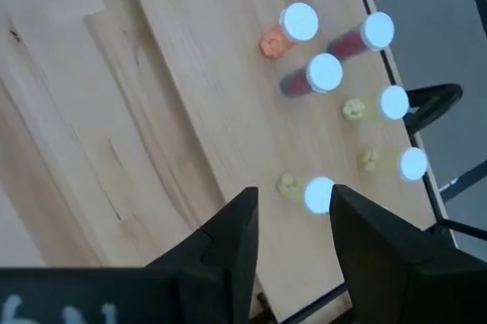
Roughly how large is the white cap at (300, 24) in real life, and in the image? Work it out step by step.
True span ≈ 2.7 cm
Endpoints: (290, 5), (309, 39)
Span in pixels = √((309 - 290)² + (39 - 5)²) = 39 px
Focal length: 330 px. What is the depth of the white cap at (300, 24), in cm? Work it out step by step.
Depth = focal length × true span / span in pixels = 330 × 2.7 / 39 = 22.8 cm
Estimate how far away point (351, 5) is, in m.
0.308
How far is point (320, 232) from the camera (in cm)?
30.0
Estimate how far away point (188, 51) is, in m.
0.262
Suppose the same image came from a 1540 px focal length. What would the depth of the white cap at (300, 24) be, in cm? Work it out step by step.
Depth = focal length × true span / span in pixels = 1540 × 2.7 / 39 = 106.6 cm
